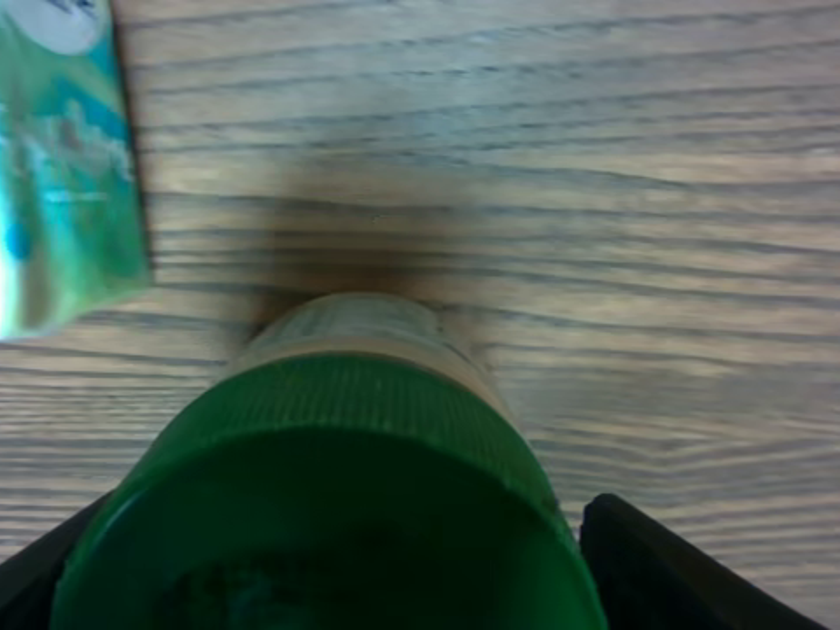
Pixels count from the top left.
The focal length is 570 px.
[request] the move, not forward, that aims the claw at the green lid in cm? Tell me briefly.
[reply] I'd say 0.5 centimetres to the left and 2.7 centimetres up.
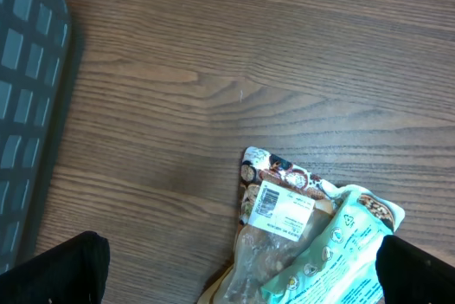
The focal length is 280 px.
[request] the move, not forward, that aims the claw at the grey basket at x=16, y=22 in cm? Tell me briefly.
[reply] I'd say 15.2 centimetres to the left and 6.6 centimetres up.
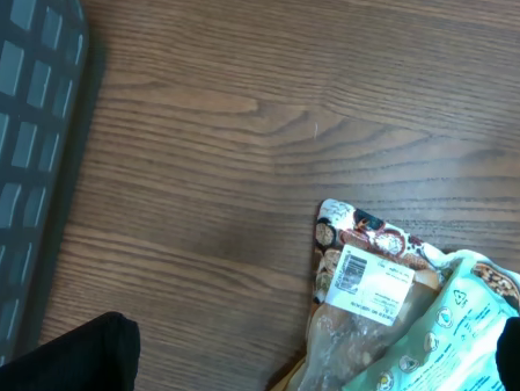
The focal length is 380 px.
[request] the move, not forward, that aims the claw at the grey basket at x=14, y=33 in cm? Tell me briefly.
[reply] I'd say 15.2 centimetres to the left and 6.6 centimetres up.
